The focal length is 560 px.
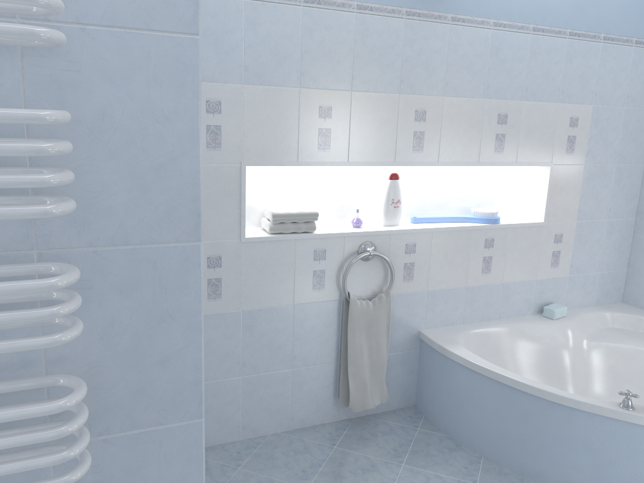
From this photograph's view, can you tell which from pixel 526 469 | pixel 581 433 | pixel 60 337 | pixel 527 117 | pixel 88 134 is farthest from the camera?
pixel 527 117

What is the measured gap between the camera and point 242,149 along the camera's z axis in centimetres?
240

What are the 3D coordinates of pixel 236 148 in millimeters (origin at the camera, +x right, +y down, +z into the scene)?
(-365, -400, 2388)

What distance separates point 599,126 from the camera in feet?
10.5

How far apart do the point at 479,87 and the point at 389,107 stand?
1.73 ft

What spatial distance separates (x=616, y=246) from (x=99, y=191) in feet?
11.2

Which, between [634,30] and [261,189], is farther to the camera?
[634,30]

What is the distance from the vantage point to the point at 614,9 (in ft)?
10.0

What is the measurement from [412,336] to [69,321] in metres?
2.36

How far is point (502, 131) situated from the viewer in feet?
9.62

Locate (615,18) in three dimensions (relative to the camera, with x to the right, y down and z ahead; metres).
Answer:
(1.62, -1.23, 3.07)

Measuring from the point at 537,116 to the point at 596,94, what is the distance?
0.43m

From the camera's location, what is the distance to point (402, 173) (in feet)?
9.73

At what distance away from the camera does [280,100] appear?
2.42 metres

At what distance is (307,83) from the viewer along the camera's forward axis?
245 cm

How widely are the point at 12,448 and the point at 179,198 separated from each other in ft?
1.59

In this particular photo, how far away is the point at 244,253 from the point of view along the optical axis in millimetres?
2507

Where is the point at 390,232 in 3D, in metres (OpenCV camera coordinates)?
(0.34, -0.05, 2.78)

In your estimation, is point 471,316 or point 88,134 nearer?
point 88,134

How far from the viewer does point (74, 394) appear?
81cm

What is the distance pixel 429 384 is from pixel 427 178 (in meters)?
1.10

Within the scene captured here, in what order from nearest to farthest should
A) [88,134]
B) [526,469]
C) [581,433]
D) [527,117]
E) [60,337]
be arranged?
[60,337], [88,134], [581,433], [526,469], [527,117]

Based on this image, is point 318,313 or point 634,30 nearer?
point 318,313
